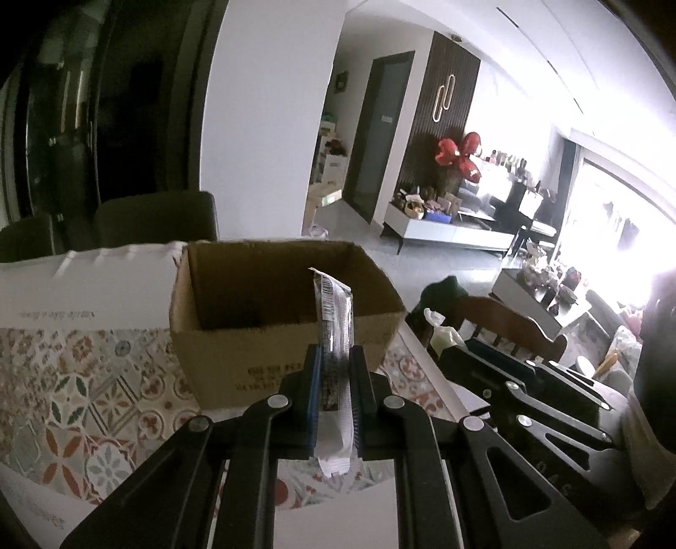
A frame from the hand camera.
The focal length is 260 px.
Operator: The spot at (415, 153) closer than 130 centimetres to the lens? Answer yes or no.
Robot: no
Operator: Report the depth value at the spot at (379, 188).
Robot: 268 centimetres
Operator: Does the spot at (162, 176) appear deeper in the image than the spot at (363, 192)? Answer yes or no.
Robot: no
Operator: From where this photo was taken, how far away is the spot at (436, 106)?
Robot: 187 centimetres
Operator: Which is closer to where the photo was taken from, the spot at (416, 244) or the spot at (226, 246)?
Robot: the spot at (226, 246)
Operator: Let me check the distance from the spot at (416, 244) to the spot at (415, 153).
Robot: 96 centimetres
